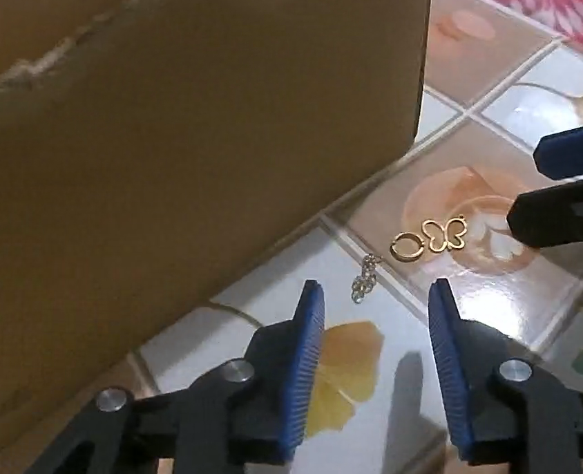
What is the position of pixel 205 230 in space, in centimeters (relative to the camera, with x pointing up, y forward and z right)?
(0.2, 13.8, -2.8)

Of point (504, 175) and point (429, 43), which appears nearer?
point (504, 175)

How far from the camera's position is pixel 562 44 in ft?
0.680

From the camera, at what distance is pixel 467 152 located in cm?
18.4

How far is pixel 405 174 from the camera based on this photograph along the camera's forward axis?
0.600 ft

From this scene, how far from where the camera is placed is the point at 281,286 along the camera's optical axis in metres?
0.159

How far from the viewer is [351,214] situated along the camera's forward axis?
0.571 feet

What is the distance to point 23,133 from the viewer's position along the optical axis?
7.7 centimetres

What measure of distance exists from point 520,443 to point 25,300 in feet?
0.404

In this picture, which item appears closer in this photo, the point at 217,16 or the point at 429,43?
the point at 217,16

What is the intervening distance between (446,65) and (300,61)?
141 millimetres

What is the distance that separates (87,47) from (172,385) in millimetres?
111

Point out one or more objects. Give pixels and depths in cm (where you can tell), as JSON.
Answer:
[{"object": "thin chain", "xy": [367, 276]}, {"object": "gold butterfly pendant", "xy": [445, 235], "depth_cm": 16.0}, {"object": "gold ring", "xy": [406, 248]}, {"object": "cardboard box", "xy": [132, 135], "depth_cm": 9.8}]

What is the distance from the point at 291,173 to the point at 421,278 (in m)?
0.061

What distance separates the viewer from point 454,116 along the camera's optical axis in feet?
0.650

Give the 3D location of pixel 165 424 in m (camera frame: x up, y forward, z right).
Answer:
(-0.037, 0.076, -0.026)

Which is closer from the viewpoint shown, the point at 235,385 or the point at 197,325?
the point at 235,385

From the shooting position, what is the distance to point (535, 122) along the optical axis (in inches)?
7.23
